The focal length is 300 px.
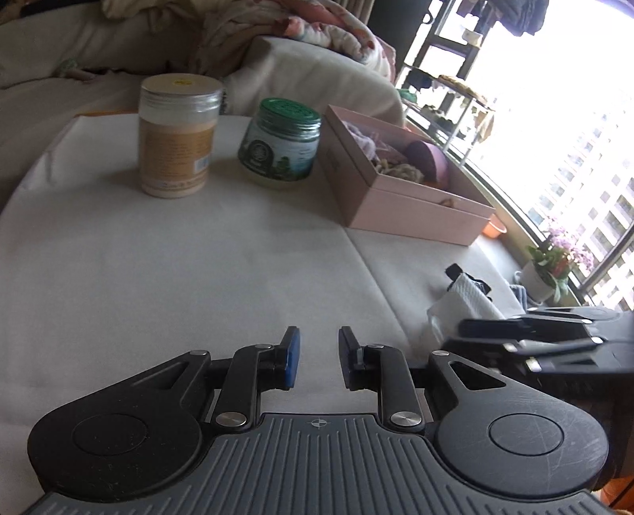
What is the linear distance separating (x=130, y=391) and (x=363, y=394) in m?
0.152

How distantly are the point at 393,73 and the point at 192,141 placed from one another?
2.166 ft

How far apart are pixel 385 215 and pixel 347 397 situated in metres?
0.188

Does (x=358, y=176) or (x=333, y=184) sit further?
(x=333, y=184)

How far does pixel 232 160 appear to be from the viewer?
317 millimetres

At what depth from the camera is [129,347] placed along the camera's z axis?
14.6 cm

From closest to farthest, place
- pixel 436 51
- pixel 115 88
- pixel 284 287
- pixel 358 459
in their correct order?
1. pixel 358 459
2. pixel 284 287
3. pixel 115 88
4. pixel 436 51

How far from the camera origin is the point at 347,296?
236 millimetres

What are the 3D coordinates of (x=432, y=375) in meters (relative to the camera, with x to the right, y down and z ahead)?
(0.036, 0.035, 0.083)

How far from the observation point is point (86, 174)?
22.4 cm

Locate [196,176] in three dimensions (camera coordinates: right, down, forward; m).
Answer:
(-0.110, -0.077, 0.245)

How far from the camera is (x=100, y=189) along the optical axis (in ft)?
0.717

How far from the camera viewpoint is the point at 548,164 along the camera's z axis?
1.635 meters

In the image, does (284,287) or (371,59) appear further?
(371,59)

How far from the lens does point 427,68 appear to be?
2452 mm

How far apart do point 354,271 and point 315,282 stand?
1.69 inches

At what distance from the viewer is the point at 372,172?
0.879ft

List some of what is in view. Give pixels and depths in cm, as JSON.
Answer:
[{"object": "green-lidded jar", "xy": [283, 138], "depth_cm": 26.4}, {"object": "tan jar", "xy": [176, 134], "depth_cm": 20.1}, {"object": "floral blanket", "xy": [317, 28], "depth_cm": 47.4}]
